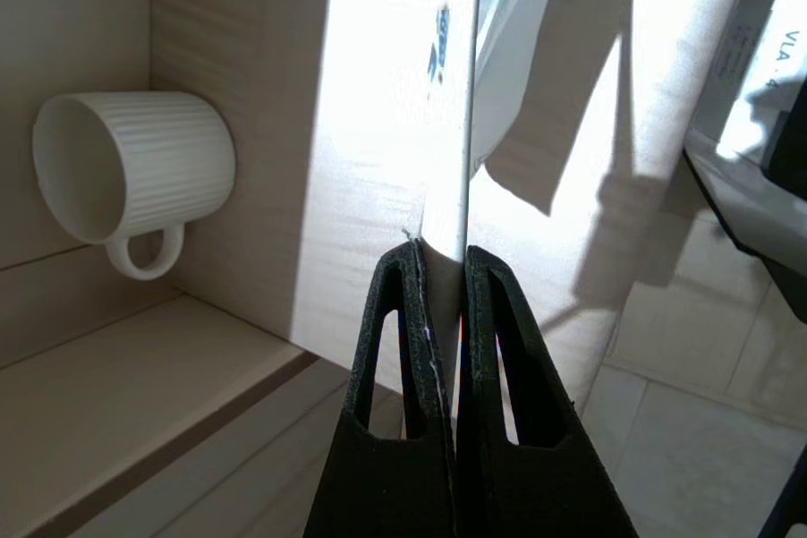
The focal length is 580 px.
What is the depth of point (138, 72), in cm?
41.9
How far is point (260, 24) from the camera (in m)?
0.367
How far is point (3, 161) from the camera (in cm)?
35.5
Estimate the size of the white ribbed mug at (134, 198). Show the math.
Actual size ≈ 12.0 cm
Opposite edges: (134, 91), (134, 278)
Apparent size = 278 - 91 = 187 px
